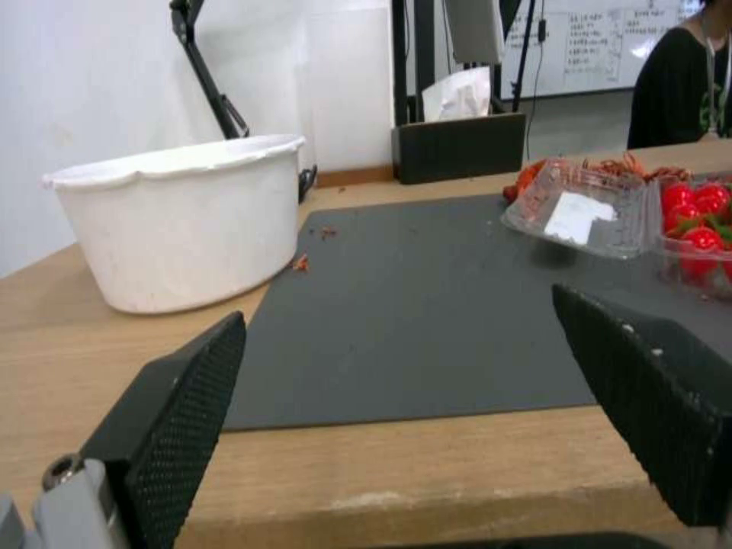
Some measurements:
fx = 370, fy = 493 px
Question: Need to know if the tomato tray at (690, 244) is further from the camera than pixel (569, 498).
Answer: Yes

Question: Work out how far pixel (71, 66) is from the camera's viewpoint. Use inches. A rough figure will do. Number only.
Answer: 28

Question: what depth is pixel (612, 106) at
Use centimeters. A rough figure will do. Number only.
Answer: 271

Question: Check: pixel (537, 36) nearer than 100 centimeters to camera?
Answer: No

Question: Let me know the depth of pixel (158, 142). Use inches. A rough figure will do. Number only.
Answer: 29

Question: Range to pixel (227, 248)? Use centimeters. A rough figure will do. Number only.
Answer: 32

